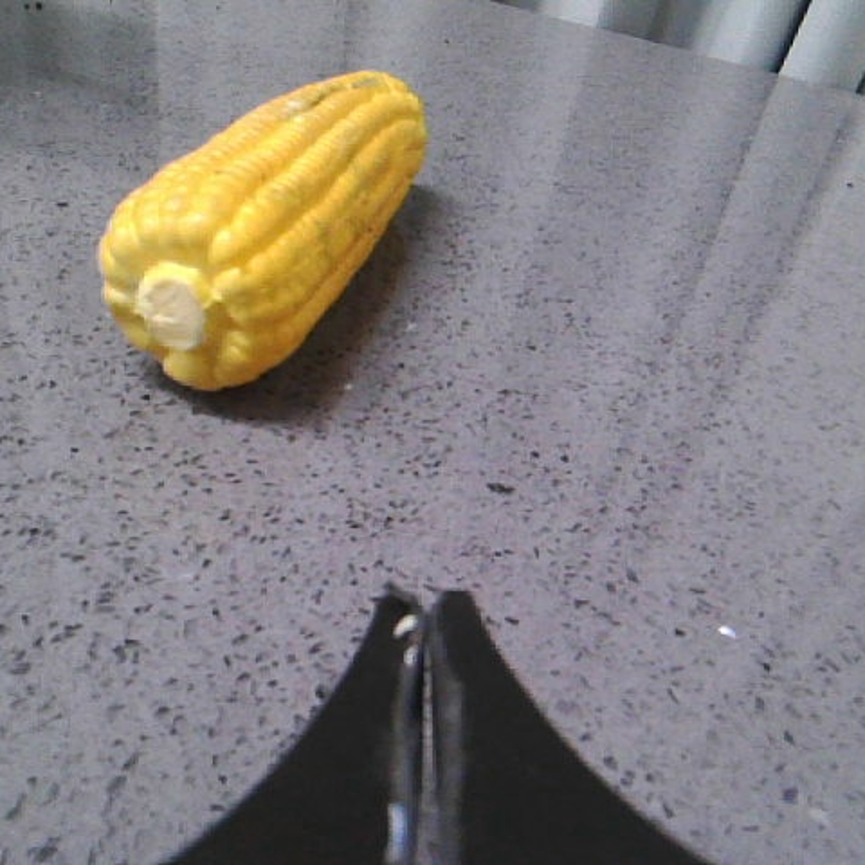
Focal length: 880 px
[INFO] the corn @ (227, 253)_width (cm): 5
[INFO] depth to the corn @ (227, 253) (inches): 7
